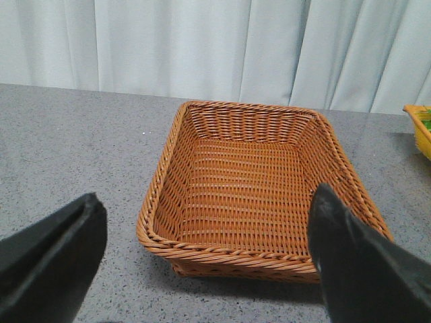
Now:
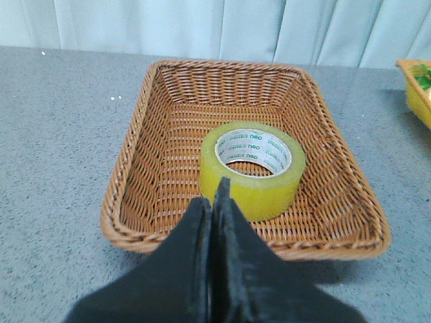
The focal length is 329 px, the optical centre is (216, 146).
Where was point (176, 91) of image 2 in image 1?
[201, 127]
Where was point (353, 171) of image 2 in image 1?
[364, 200]
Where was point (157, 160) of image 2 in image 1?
[183, 186]
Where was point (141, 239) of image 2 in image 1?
[171, 247]
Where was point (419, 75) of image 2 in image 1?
[426, 120]
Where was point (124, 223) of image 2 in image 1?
[156, 234]
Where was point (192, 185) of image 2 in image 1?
[214, 209]
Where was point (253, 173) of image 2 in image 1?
[271, 201]
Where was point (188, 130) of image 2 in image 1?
[211, 161]
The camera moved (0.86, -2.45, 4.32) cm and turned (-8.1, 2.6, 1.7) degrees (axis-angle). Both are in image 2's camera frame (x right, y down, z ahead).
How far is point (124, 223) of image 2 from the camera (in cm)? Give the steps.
Same point in image 1: (156, 234)
Lens distortion: small
With the camera's turn undone = (156, 234) rotated by (8.1, -2.6, -1.7) degrees = (144, 188)
Shift in y = 188 - 223 = -35 px
Pixels from centre = 188 - 146 = 42 px
Depth = (focal length · move down - pixels from centre · move ahead) / shift = (329 · (-2.45) - 42 · 4.32) / (-35) = (-806.05 - 181.44) / (-35) = -987.49 / (-35) = 28.2 cm
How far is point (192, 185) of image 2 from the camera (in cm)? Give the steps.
Same point in image 1: (214, 209)
Lens distortion: small
With the camera's turn undone = (214, 209) rotated by (8.1, -2.6, -1.7) degrees = (200, 162)
Shift in y = 162 - 185 = -23 px
Pixels from centre = 162 - 146 = 16 px
Depth = (focal length · move down - pixels from centre · move ahead) / shift = (329 · (-2.45) - 16 · 4.32) / (-23) = (-806.05 - 69.12) / (-23) = -875.17 / (-23) = 38.1 cm
